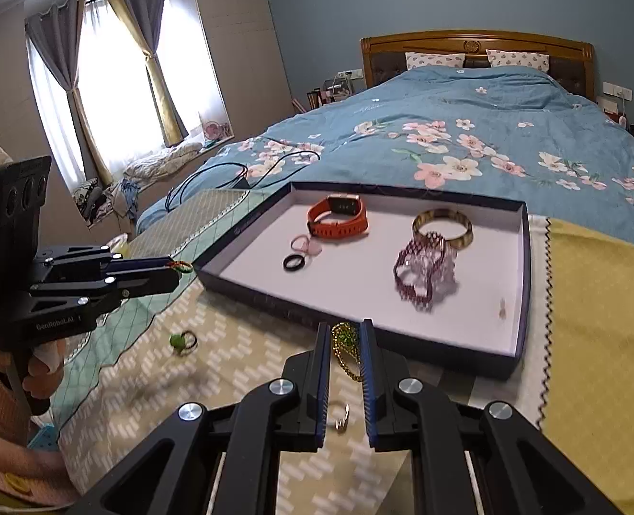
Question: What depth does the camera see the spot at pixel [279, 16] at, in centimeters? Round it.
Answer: 218 cm

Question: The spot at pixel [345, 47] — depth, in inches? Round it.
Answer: 82 in

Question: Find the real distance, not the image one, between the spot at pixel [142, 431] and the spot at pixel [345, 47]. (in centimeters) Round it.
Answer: 277 cm

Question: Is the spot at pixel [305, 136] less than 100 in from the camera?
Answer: Yes

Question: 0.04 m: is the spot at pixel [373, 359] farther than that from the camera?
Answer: Yes

